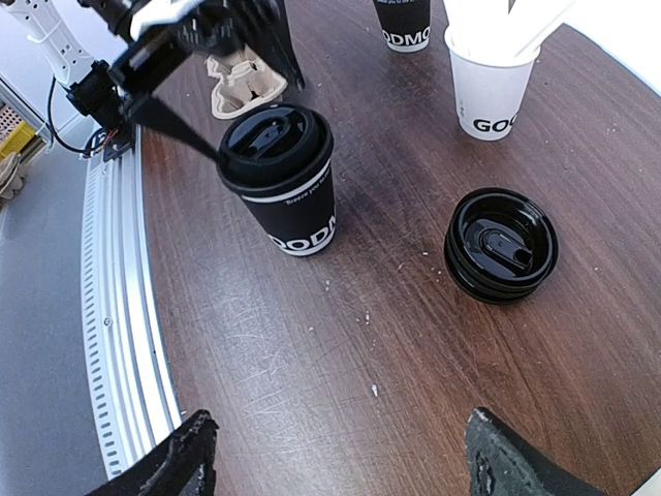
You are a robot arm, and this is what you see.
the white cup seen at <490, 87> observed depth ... 26.8 cm
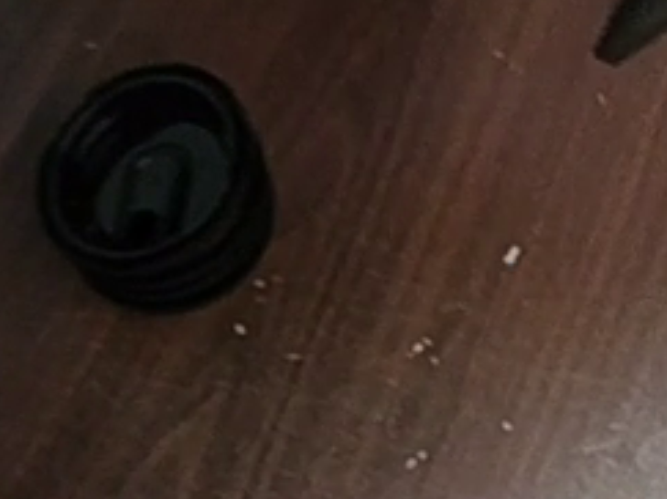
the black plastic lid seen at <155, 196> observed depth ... 35.7 cm
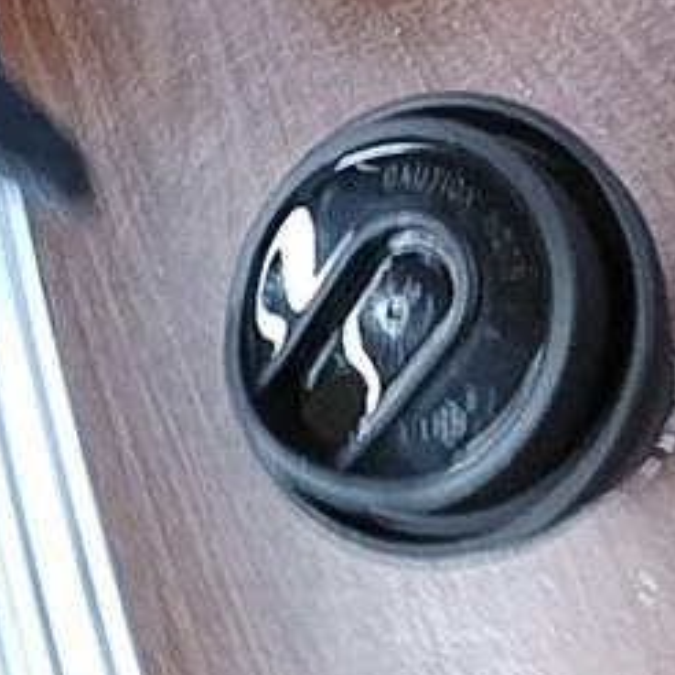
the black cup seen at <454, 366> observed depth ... 15.1 cm
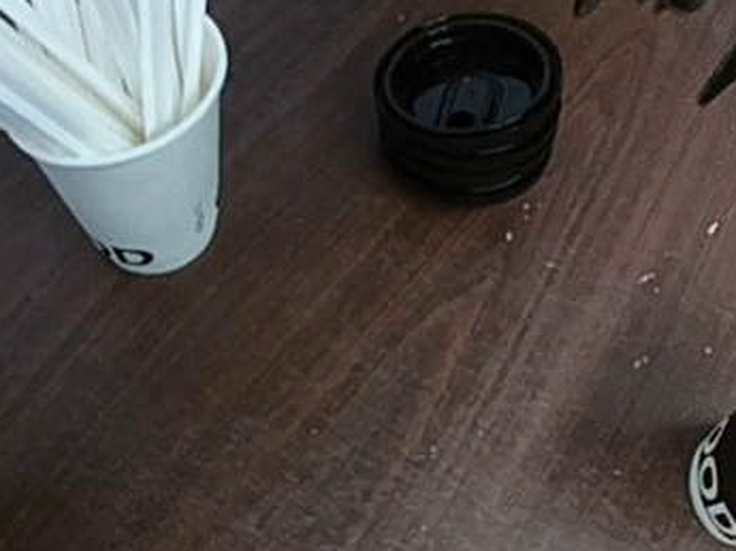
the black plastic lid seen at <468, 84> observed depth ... 33.4 cm
